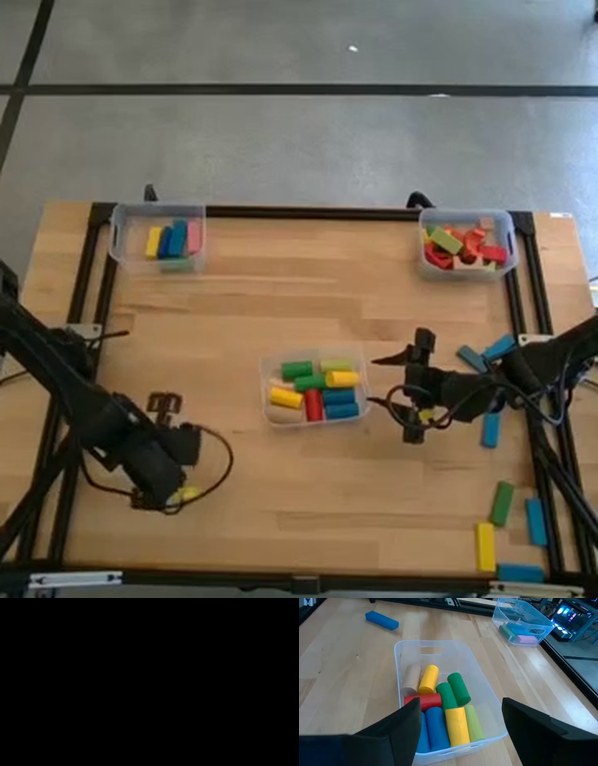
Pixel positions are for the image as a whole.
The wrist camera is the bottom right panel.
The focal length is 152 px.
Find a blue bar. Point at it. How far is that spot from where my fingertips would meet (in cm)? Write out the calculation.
Where the fingertips would meet: at (463, 707), depth ≈ 10.9 cm
Blue bar: at (381, 619), depth ≈ 41.9 cm
Ahead = object depth − fingertip depth = 41.9 − 10.9 = 31.0 cm
Right of the fingertips ≈ -19.5 cm
Down from the fingertips ≈ -19.0 cm
Total distance = √(ahead² + right² + down²) = √(31.0² + (-19.5)² + (-19.0)²) = 41.3 cm
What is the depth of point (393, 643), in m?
0.38
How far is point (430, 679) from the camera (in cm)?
28.3
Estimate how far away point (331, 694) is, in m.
0.26
